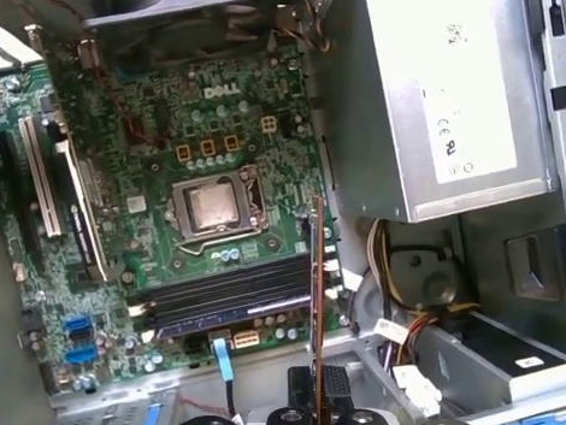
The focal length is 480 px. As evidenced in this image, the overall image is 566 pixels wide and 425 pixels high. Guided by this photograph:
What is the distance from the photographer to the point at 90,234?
289 mm

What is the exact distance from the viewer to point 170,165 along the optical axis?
363 mm

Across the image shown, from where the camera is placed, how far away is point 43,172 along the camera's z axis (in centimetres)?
33.9

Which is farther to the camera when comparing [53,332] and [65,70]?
[53,332]

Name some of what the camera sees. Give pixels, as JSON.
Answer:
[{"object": "stick", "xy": [316, 289]}]

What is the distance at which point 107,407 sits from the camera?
367 millimetres

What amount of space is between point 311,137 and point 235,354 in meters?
0.183

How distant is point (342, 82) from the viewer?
30.1 centimetres

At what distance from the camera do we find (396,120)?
0.768 feet

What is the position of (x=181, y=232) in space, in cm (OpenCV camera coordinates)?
(-7.8, 1.6, 36.3)

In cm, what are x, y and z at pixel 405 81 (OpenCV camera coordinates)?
(5.9, -6.3, 23.4)

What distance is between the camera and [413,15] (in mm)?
232

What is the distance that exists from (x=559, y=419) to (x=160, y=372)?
278 millimetres

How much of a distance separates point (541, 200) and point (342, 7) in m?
0.153

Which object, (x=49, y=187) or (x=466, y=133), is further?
(x=49, y=187)

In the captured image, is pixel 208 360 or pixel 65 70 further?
pixel 208 360

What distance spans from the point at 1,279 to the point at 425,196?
0.972ft

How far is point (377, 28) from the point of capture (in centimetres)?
23.1
